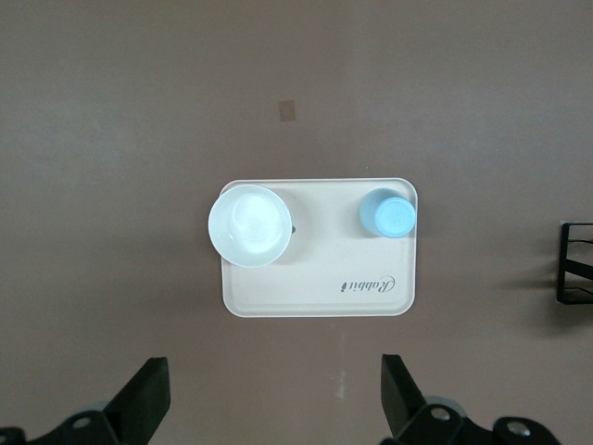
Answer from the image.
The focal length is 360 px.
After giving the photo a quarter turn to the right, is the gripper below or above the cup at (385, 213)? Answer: above
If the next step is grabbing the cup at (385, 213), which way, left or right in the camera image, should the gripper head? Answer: right
